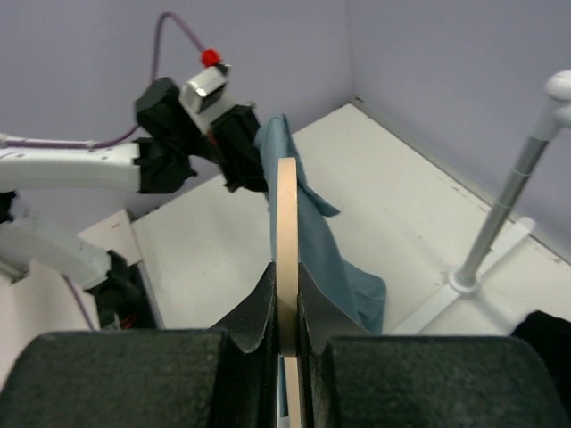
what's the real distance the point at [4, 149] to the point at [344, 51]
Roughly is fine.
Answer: 0.82 metres.
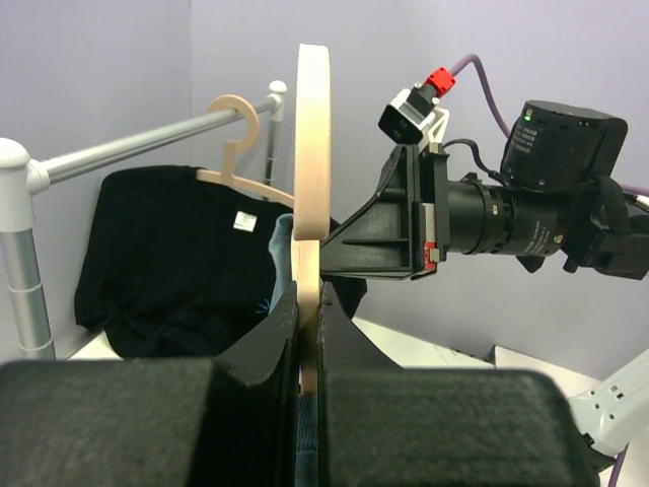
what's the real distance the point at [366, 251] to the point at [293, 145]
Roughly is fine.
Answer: 0.54 metres.
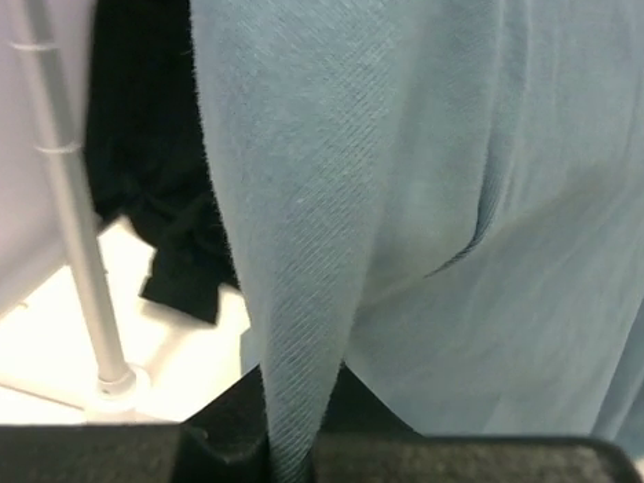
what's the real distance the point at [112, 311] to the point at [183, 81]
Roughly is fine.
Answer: 0.33 metres.
